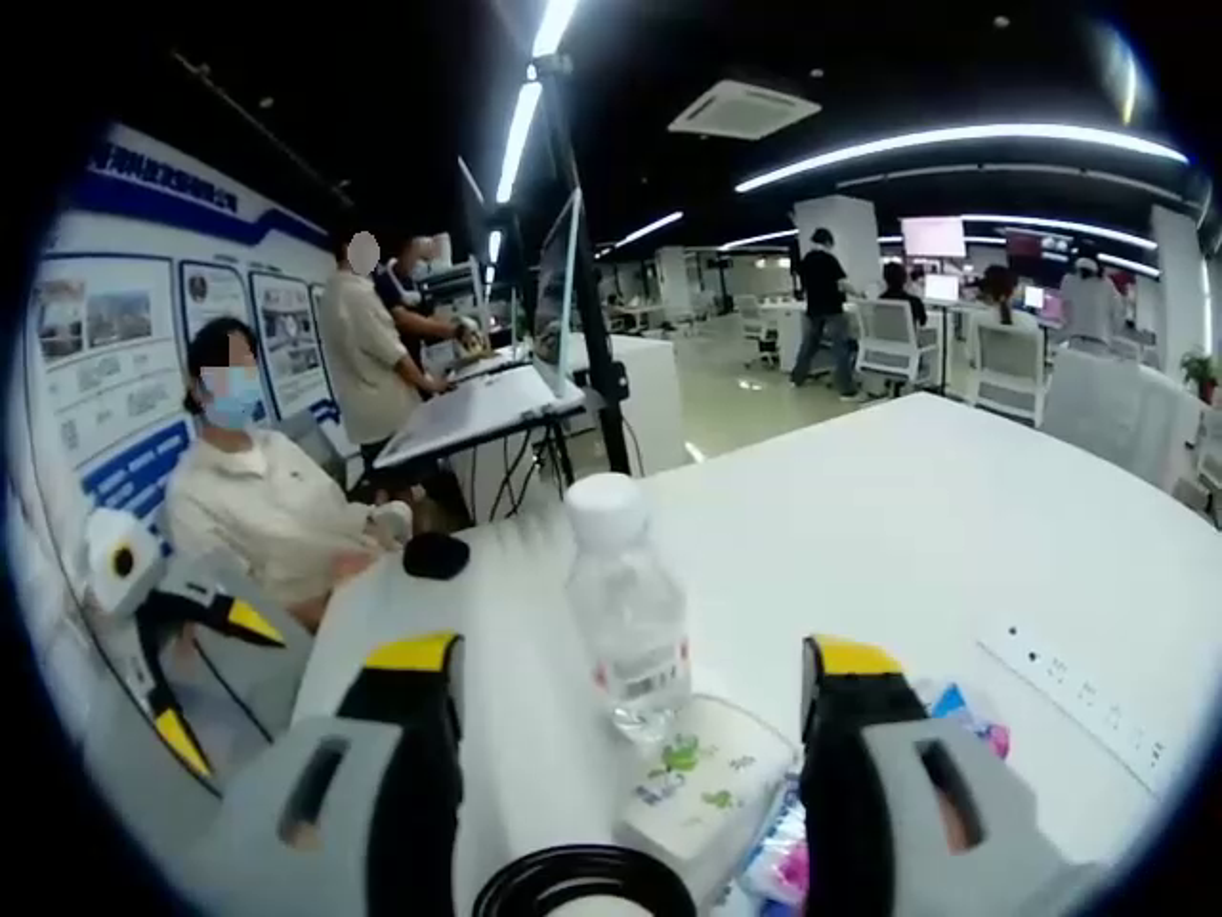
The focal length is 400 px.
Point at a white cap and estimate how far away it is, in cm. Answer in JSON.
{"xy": [604, 505], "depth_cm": 15.7}
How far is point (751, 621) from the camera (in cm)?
30.1
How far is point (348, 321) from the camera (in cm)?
104.5
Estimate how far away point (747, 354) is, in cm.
494.6
